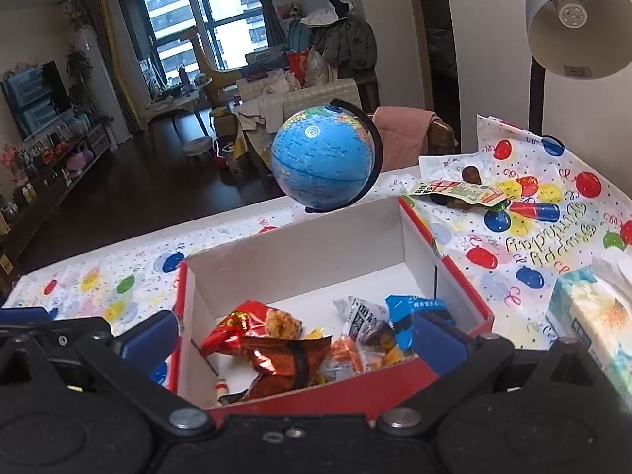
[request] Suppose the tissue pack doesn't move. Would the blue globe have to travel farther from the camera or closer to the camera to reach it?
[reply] closer
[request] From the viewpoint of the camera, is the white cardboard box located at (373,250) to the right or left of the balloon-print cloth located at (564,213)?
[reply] left
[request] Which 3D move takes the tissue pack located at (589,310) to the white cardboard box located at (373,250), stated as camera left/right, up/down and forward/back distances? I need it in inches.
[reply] left: 7.3, up: 2.0, forward: 8.2
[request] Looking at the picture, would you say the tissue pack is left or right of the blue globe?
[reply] right
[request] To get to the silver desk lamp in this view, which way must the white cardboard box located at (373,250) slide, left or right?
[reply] right
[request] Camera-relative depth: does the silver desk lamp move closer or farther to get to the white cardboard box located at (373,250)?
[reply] farther
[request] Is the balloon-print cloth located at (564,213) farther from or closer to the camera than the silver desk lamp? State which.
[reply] farther
